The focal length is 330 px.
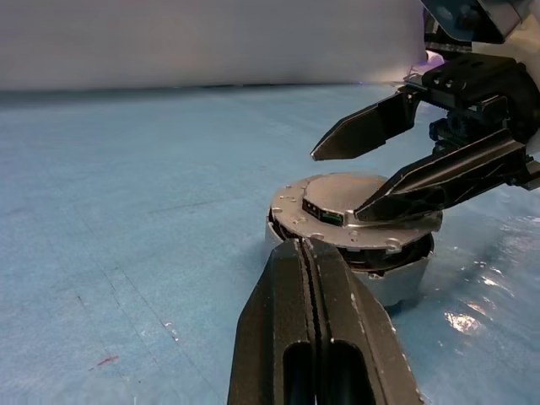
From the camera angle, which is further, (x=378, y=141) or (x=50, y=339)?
(x=378, y=141)

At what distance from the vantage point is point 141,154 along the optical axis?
0.33 m

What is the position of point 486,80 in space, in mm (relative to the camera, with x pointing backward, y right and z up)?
(-155, 103, 59)

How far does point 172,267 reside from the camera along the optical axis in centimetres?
18.6

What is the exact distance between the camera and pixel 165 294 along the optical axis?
168 millimetres

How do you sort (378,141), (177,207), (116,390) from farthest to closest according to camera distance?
(177,207), (378,141), (116,390)

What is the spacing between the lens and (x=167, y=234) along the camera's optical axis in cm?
21.2

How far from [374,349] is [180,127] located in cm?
39.7

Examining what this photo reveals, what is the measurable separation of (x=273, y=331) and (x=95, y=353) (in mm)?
112

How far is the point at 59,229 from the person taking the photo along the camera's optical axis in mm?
206

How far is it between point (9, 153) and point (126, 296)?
23.9cm

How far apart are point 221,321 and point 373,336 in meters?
0.11

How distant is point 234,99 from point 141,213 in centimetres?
39.0

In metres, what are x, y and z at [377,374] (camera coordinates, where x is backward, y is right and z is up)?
(-0.055, 0.018, -0.028)

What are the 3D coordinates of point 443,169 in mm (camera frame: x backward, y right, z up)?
(-147, 77, 16)

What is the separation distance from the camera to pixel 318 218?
0.541 feet

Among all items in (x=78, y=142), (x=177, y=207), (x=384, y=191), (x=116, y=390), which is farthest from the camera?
(x=78, y=142)

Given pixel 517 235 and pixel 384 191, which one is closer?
pixel 384 191

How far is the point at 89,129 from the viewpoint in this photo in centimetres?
38.0

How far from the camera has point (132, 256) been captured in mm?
191

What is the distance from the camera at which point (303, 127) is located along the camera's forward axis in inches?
18.00

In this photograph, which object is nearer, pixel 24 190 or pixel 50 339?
pixel 50 339

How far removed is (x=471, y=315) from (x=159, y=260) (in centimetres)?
17.5
